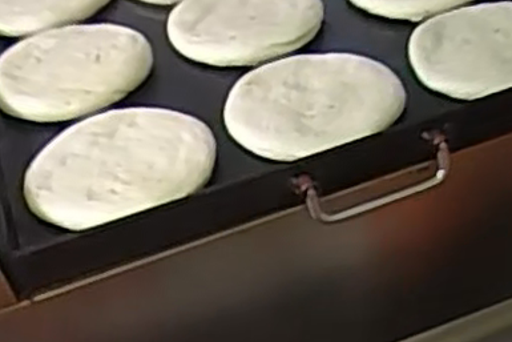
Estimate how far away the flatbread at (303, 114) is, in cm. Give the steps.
Opposite edges: (226, 130), (395, 73)
Actual size ~ 13.4 cm
Apparent size = sqrt((395 - 226)**2 + (130 - 73)**2) = 178 px
Focal length ~ 870 px
Depth = focal length * actual size / apparent size = 870 * 13.4 / 178 = 65.5 cm
